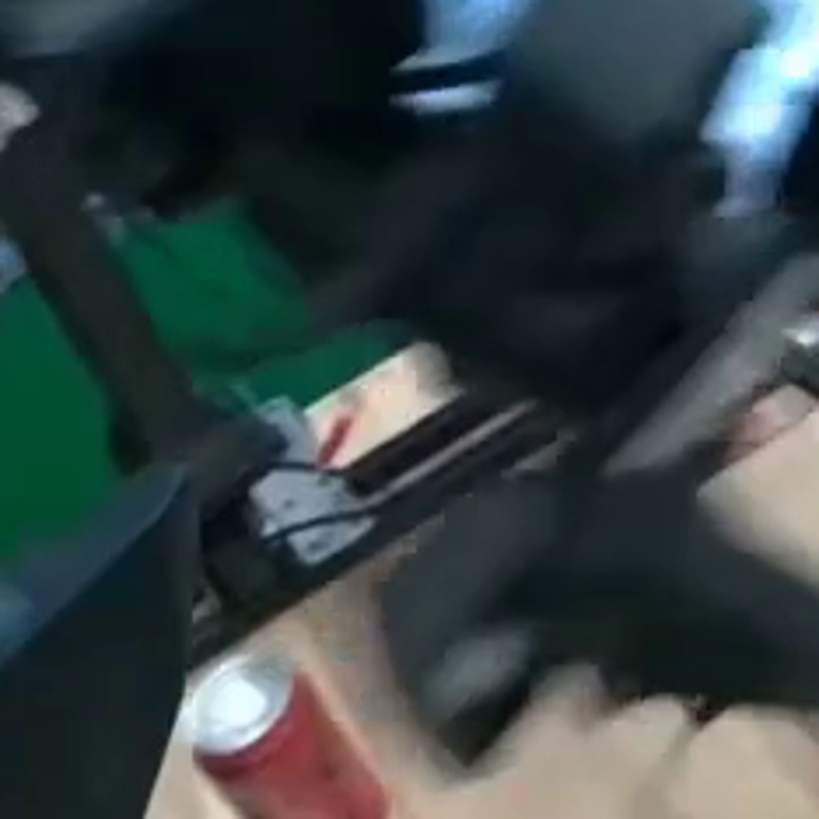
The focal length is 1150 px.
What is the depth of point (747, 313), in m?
0.22
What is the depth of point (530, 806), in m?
0.58
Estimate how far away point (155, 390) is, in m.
0.63
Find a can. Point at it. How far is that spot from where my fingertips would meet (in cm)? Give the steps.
Where the fingertips would meet: pixel (577, 531), depth ≈ 10.9 cm
Can: pixel (274, 750), depth ≈ 52.6 cm
Ahead = object depth - fingertip depth = 52.6 - 10.9 = 41.7 cm
Right of the fingertips ≈ -9.9 cm
Down from the fingertips ≈ 17.3 cm
Total distance = √(ahead² + right² + down²) = √(41.7² + (-9.9)² + 17.3²) = 46.2 cm
